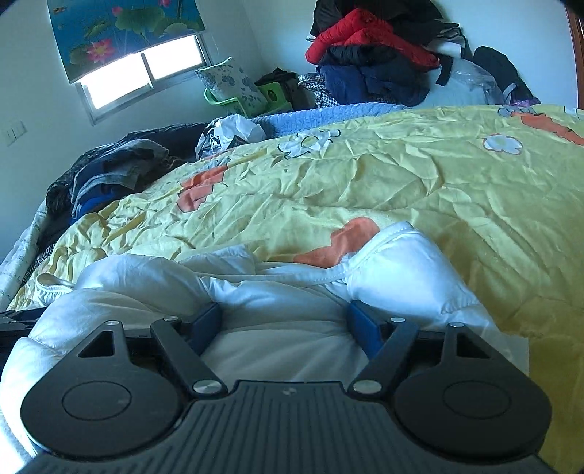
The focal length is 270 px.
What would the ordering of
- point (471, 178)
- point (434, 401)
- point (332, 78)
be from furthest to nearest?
1. point (332, 78)
2. point (471, 178)
3. point (434, 401)

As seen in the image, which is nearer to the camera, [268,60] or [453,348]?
[453,348]

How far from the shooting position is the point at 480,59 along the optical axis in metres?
1.014

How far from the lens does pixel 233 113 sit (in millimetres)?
1754

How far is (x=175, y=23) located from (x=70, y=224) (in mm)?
2004

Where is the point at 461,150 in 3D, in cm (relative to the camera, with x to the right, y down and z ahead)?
(20.0, -10.9, 25.7)

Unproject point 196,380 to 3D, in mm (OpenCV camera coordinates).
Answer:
(-23, 34, 58)

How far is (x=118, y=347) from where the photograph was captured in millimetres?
65

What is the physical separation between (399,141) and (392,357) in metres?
0.323

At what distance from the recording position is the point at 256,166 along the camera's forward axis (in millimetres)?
389

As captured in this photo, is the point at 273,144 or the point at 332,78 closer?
the point at 273,144

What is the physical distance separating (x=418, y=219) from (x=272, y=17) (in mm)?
2560

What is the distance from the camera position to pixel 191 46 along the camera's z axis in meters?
1.729

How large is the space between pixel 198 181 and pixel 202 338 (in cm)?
38.1

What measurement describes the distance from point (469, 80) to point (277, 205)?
1345mm

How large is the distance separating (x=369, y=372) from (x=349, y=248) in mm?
131

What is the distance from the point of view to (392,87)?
40.47 inches

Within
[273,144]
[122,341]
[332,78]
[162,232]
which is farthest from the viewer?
[332,78]

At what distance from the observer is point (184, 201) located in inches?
14.91

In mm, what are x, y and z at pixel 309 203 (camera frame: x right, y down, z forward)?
(19, -39, 260)

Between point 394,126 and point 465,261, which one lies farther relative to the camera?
point 394,126

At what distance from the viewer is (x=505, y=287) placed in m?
0.120

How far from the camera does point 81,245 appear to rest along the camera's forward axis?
1.310 feet
